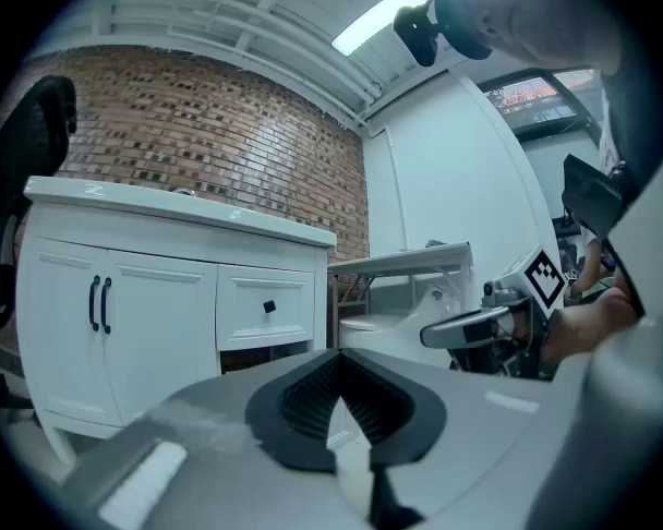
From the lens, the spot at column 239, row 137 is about 760 mm away.
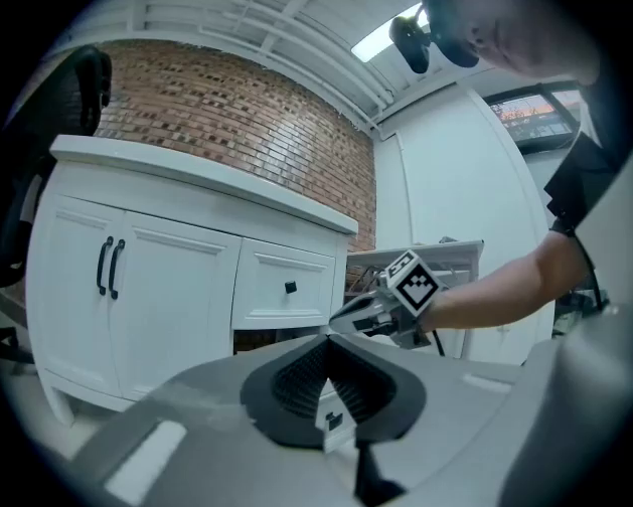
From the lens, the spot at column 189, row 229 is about 271 mm away.
